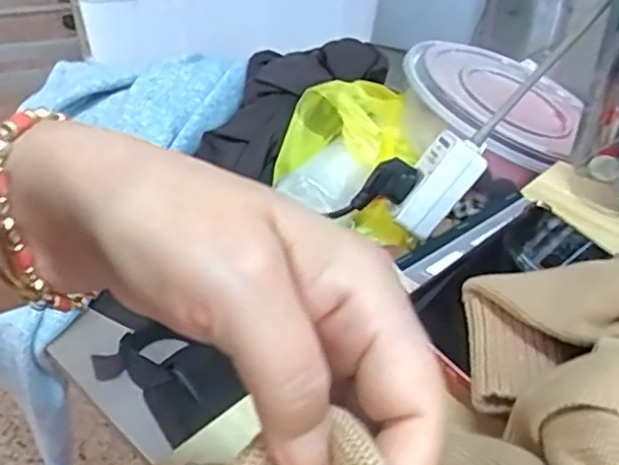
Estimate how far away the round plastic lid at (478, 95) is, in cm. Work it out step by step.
Edges: (404, 77), (583, 108)
Real size: about 18.6 cm
Size in pixels = sqrt((583 - 404)^2 + (108 - 77)^2) = 182 px
Focal length: about 660 px
Depth = focal length * real size / size in pixels = 660 * 18.6 / 182 = 67.5 cm
